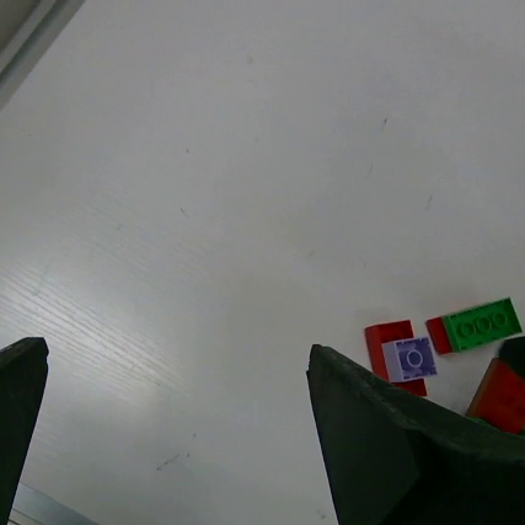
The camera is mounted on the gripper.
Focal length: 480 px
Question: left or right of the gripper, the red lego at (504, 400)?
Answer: right

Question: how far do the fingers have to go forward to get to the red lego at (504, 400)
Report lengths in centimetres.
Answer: 10.6cm

